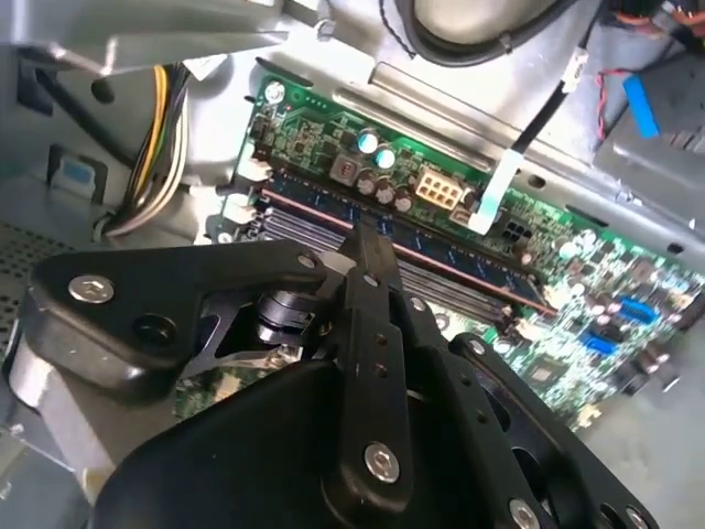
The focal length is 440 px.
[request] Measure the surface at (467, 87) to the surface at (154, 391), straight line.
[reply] 178 mm
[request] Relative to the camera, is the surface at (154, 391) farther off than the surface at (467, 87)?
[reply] Nope
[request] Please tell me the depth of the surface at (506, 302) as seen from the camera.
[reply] 220 mm
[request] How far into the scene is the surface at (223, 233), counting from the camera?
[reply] 210 mm
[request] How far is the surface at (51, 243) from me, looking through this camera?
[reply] 179 mm
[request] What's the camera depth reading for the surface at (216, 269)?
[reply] 90 mm
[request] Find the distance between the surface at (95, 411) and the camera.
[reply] 62 mm
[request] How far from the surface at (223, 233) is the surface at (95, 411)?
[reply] 154 mm
